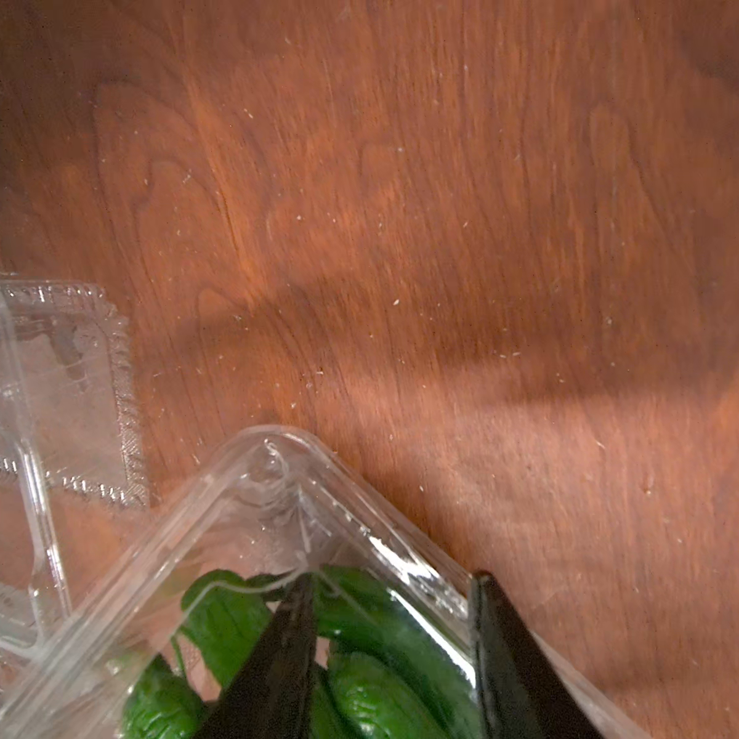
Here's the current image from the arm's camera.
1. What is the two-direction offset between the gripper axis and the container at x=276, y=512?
Move the gripper 5.3 cm left and 3.6 cm down.
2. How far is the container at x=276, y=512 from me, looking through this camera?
Approximately 16.7 cm.
